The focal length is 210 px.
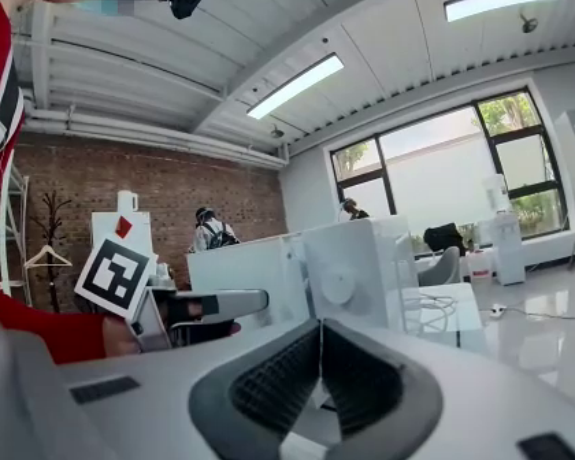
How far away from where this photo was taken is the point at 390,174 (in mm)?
2846

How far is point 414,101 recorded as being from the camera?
7.244 feet

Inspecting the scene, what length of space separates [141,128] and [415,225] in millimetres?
3735

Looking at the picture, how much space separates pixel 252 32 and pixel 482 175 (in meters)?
3.155

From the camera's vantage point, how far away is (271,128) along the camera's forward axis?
117.56 inches

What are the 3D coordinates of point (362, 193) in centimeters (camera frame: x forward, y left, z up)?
(320.6, -121.5, 59.6)

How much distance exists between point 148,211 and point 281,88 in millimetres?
1984

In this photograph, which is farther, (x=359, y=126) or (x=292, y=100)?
(x=359, y=126)

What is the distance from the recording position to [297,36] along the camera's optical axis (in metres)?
1.324

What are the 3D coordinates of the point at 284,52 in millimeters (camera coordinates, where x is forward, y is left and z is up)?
(1449, 82, 1516)

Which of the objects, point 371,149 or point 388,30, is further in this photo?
point 371,149

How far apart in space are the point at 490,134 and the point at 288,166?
11.102ft

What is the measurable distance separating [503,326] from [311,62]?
2.948 m

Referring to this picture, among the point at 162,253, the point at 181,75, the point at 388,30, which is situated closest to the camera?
the point at 388,30

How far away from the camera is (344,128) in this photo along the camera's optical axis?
2.939 m

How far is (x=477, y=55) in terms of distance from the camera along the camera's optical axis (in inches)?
53.68

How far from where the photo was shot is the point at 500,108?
164.8 centimetres

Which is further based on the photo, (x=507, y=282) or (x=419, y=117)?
(x=419, y=117)

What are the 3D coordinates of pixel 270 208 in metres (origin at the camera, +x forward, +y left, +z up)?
(3.703, 0.310, 0.377)

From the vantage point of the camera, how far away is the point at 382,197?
2978 millimetres

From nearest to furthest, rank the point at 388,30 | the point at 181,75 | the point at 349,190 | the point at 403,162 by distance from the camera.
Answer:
the point at 388,30 → the point at 181,75 → the point at 403,162 → the point at 349,190

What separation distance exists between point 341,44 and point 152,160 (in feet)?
8.204

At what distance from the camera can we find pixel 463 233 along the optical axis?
2.216 m
